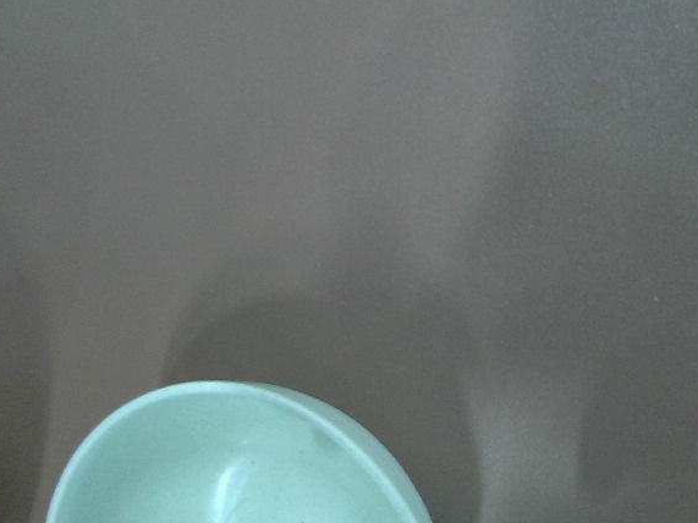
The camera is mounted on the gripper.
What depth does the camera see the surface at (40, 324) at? 0.258 m.
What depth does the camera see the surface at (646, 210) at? 0.175 m.
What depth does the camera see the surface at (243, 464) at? 0.203 m.
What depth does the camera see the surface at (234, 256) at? 0.225 m.
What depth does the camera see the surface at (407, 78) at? 0.202 m.
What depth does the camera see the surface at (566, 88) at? 0.184 m.
